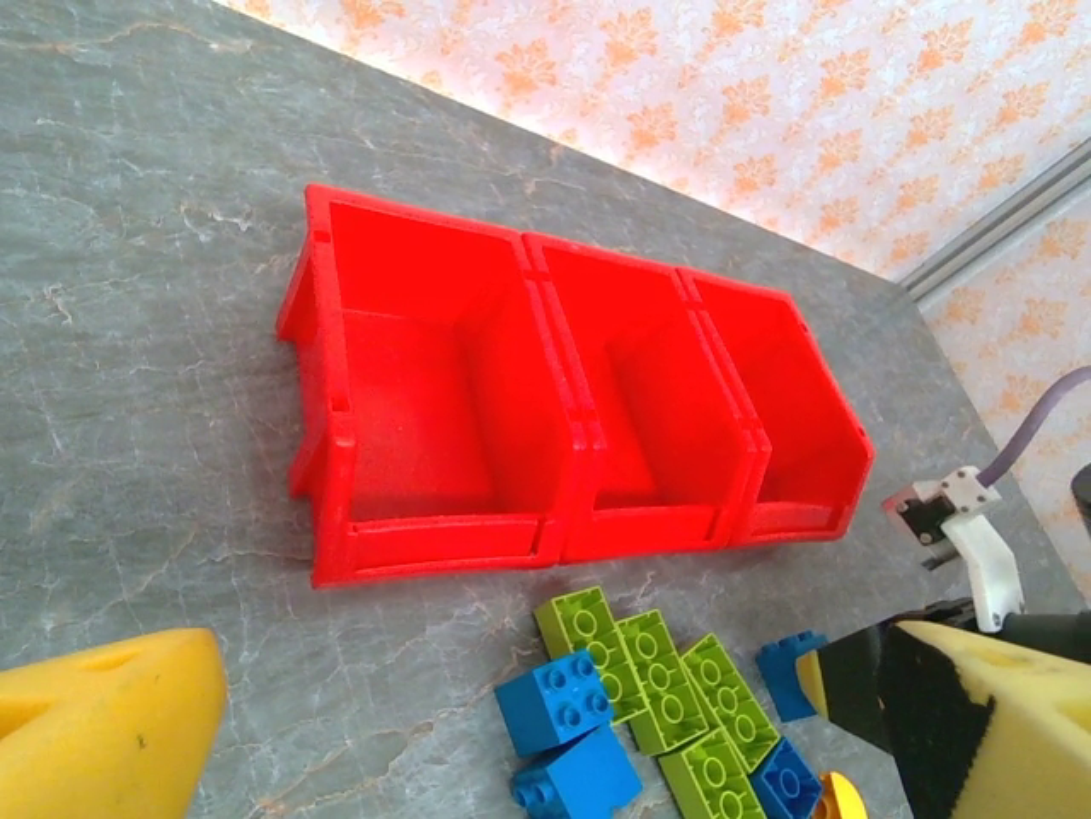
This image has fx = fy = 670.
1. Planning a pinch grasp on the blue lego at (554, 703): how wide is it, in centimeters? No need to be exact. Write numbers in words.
Three centimetres.
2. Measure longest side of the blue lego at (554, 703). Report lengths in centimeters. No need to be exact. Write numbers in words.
Five centimetres.
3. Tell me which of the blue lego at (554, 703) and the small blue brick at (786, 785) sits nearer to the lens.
The blue lego.
